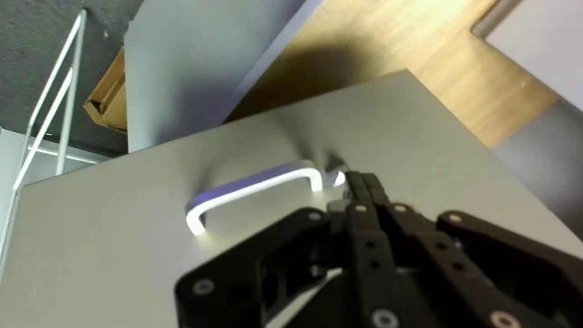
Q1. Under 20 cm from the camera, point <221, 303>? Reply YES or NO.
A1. YES

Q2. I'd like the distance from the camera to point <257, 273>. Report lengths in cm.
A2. about 9.2 cm

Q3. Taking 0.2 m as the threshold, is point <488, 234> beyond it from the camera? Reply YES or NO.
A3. NO

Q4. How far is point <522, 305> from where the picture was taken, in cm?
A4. about 7.4 cm

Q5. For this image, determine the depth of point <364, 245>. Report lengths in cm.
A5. about 9.7 cm

